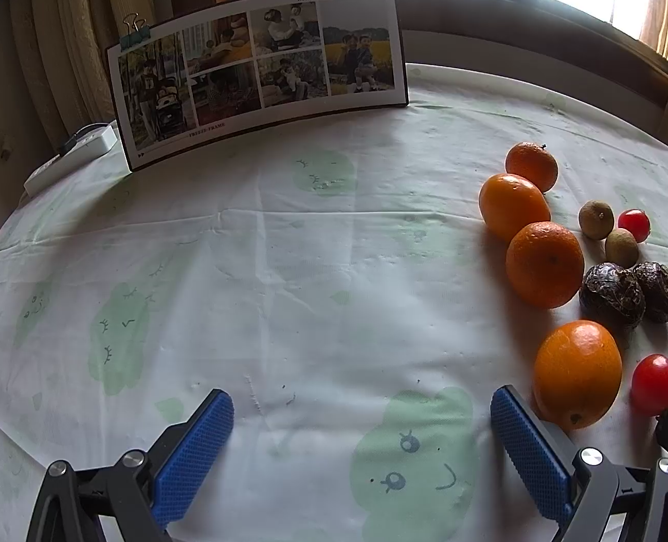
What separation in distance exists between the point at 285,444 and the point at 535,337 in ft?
0.37

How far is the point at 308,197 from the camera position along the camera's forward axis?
19.2cm

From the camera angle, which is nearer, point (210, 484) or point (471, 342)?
point (210, 484)

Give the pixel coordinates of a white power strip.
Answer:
(70, 154)

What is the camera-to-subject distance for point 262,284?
0.491 feet

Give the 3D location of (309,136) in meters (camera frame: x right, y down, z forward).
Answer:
(-0.022, -0.114, 0.253)

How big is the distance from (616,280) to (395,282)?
0.11 m

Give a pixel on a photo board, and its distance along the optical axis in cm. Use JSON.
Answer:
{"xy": [257, 69], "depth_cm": 24.7}

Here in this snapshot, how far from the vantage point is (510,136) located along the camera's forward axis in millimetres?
246

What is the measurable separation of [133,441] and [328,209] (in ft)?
0.52

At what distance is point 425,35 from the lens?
1.668 feet

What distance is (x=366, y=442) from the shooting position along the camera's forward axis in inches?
3.87

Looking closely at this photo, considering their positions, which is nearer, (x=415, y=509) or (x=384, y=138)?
(x=415, y=509)

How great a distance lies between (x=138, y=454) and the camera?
0.06m

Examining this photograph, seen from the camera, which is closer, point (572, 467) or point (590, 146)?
point (572, 467)

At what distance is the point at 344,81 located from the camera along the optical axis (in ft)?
0.89

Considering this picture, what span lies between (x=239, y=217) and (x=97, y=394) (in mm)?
130

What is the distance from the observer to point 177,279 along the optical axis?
158 mm

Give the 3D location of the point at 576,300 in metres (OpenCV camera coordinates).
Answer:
(0.124, 0.012, 0.128)
